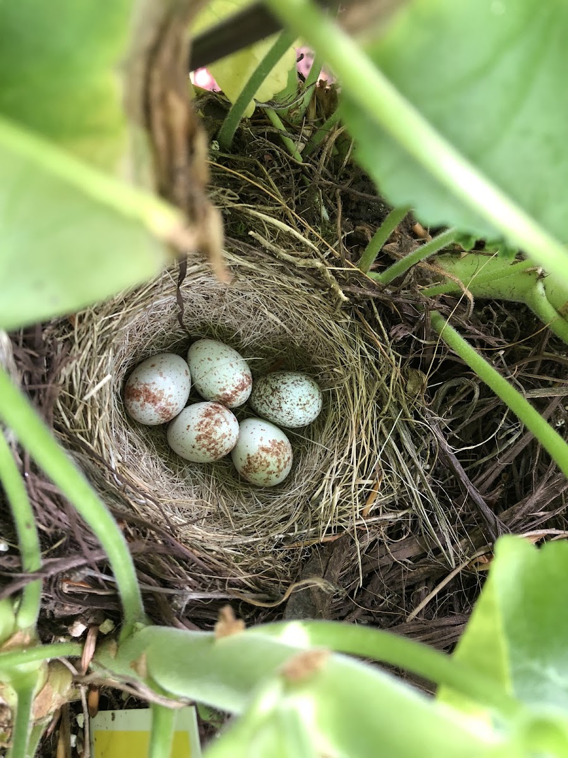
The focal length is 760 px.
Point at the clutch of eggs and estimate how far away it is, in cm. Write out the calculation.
Pixel: (215, 414)
Opposite edges: (129, 379), (310, 422)
Span in the image = sqrt((310 - 129)**2 + (422 - 379)**2) = 186 px
True span ~ 4.9 cm
Distance from the camera = focal length * true span / span in the image = 760 * 4.9 / 186 = 20.0 cm
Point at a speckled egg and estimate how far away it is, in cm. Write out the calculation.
Pixel: (158, 389)
Opposite edges: (136, 421), (180, 357)
Span in the image = sqrt((180 - 136)**2 + (421 - 357)**2) = 78 px
True span ~ 1.9 cm
Distance from the camera = focal length * true span / span in the image = 760 * 1.9 / 78 = 18.5 cm
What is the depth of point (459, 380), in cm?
19.1
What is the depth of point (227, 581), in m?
0.170
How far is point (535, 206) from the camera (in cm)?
10.6
